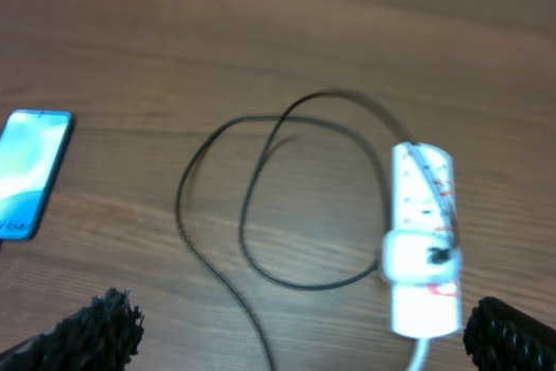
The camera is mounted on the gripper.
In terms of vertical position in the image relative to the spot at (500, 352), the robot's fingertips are further up.
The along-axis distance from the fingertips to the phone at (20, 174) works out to 0.285 m.
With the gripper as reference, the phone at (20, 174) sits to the left.
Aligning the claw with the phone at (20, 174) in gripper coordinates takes 0.335 m left and 0.076 m down.
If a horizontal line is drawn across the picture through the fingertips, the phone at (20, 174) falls above it.
